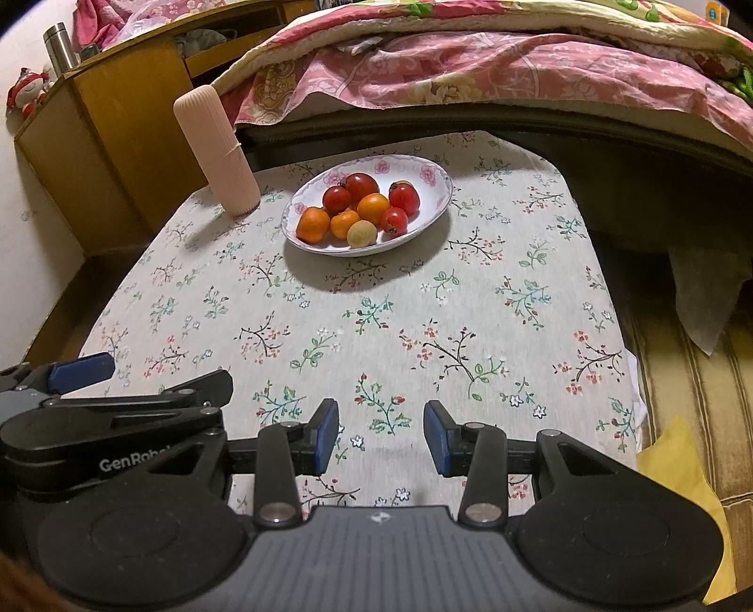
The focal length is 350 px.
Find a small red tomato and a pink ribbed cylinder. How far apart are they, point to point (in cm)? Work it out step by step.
Small red tomato: at (404, 196), depth ≈ 33.4 cm
Pink ribbed cylinder: at (200, 113), depth ≈ 31.5 cm
Gap across the image ≈ 26.2 cm
Depth gap = 33.4 - 31.5 = 1.9 cm
Distance = sqrt(gap across the image^2 + depth gap^2) = sqrt(26.2^2 + 1.9^2) = 26.3 cm
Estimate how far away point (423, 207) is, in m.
0.35
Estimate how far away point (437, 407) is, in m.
0.13
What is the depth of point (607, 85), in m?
0.27
